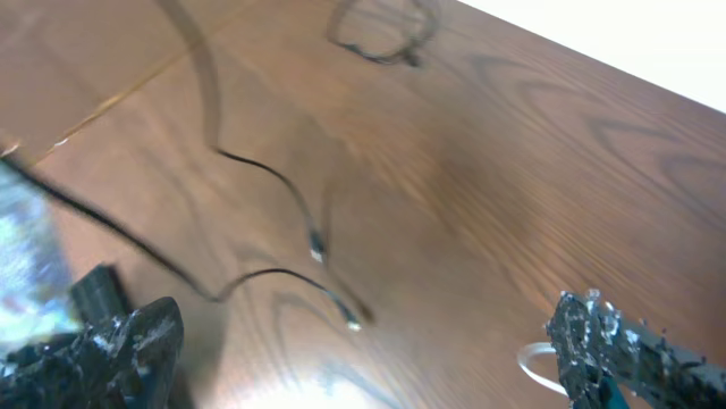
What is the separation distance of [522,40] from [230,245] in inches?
21.76

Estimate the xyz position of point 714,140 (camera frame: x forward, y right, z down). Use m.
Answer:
(0.443, 0.430, -0.076)

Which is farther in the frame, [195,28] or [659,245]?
[195,28]

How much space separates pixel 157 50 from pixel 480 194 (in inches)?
27.84

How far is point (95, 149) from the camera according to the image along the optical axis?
2.310 feet

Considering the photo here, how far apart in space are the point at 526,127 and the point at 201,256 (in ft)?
1.64

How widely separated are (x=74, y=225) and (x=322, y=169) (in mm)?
447

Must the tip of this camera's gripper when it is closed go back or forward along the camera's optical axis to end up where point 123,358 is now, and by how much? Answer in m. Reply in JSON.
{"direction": "back", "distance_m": 0.025}

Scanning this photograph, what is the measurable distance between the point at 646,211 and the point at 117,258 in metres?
0.73

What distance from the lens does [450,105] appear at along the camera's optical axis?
558mm

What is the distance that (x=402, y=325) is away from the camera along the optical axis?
428mm

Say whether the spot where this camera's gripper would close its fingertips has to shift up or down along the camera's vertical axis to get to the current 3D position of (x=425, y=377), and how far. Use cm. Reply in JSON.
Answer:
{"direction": "down", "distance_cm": 15.4}

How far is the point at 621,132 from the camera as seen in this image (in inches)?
18.72

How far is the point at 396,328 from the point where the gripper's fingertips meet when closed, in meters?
0.35

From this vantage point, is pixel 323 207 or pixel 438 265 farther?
pixel 323 207

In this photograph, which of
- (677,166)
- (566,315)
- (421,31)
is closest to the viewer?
(566,315)

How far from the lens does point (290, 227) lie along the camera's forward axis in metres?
0.52

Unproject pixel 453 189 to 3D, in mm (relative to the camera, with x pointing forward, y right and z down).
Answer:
(493, 125, -18)

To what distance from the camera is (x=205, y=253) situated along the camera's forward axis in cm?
53.6

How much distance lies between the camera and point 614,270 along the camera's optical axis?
0.40 m

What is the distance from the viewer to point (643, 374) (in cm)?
6.4

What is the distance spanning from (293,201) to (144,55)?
0.50m

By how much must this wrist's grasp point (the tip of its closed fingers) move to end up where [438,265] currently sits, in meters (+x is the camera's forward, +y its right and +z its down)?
(0.356, 0.096, 0.041)

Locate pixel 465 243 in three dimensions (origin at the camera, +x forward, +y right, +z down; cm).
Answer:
(45.6, 13.1, 5.0)

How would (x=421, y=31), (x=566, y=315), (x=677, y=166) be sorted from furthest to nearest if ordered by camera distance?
(x=421, y=31) > (x=677, y=166) > (x=566, y=315)

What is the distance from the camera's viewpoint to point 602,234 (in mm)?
423

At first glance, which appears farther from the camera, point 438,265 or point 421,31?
point 421,31
